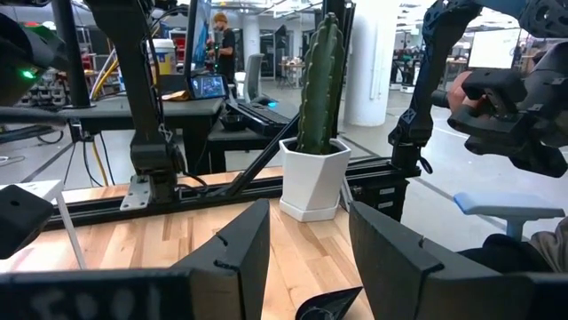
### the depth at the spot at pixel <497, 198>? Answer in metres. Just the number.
0.766

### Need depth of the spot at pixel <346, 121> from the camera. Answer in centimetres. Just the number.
425.1

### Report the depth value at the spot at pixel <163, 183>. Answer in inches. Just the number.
23.0

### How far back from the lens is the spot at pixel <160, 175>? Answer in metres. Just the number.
0.577

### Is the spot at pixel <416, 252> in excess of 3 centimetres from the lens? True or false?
true

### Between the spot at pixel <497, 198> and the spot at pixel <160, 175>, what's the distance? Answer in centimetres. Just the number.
84.6

